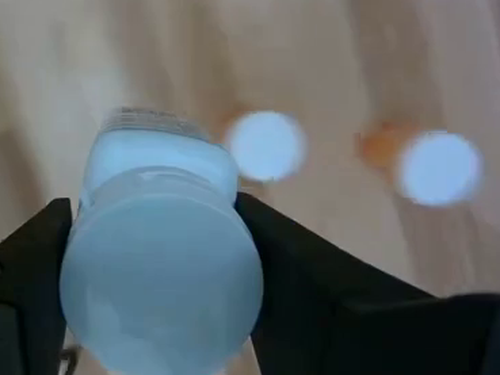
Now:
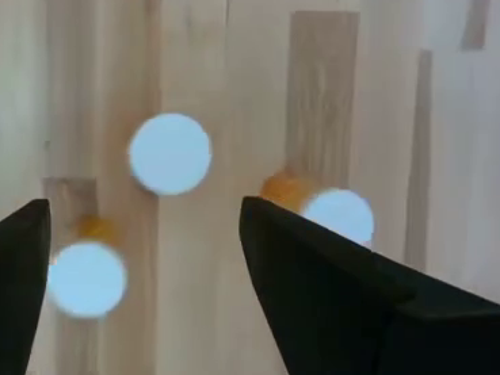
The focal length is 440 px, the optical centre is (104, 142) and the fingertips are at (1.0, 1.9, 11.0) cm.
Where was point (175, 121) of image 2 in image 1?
[261, 121]
